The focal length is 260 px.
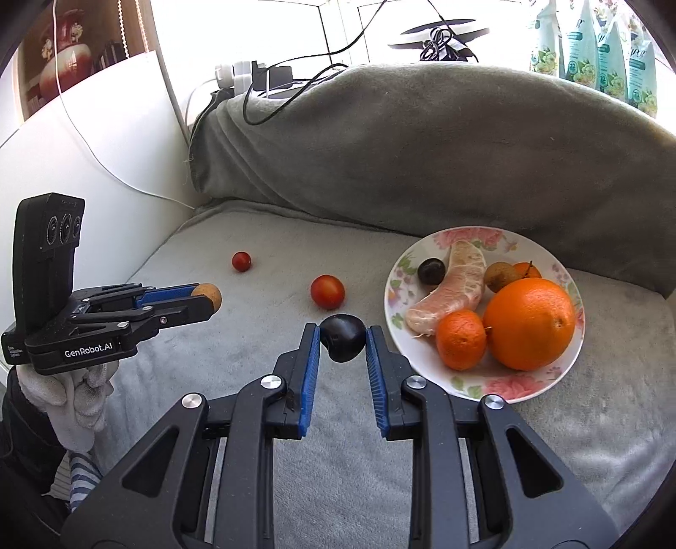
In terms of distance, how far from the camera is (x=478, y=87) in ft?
0.518

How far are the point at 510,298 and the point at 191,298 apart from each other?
8.38 inches

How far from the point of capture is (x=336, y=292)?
23.6cm

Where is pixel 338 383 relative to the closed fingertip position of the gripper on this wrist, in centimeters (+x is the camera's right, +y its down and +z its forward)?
(-0.2, 5.4, 5.9)

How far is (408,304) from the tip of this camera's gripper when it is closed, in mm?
96

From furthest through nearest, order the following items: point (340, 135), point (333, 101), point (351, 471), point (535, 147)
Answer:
point (340, 135), point (333, 101), point (535, 147), point (351, 471)

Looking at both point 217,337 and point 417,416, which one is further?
point 217,337

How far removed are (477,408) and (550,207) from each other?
23.0 cm

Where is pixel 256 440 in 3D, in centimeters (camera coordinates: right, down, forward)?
(-2.1, 4.5, 5.4)

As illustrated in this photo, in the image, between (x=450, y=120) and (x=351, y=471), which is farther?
(x=450, y=120)

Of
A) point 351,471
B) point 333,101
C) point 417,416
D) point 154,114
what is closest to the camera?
point 417,416

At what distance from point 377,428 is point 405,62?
311mm

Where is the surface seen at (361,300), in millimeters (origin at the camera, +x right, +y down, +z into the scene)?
(21, 33, 247)

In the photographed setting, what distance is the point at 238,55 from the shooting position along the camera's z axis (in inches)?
17.57

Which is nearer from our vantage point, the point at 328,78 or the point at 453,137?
the point at 453,137

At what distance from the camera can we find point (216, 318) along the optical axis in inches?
10.48

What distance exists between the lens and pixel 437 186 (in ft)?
0.806

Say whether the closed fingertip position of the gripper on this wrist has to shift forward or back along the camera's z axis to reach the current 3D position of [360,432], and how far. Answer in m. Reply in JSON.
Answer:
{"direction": "forward", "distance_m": 0.026}

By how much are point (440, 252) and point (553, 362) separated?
148 millimetres

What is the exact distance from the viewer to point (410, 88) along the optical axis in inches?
7.32

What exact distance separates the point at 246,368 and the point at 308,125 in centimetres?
25.2

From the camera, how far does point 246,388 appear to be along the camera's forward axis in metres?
0.074

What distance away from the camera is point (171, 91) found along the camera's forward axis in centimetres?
34.9

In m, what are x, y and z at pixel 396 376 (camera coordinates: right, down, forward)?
(0.020, 0.039, 0.085)

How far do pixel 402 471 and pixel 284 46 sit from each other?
3.304 feet

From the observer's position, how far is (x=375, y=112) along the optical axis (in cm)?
21.1

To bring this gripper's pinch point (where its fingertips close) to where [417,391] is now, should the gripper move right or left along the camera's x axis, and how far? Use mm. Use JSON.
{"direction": "right", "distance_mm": 24}
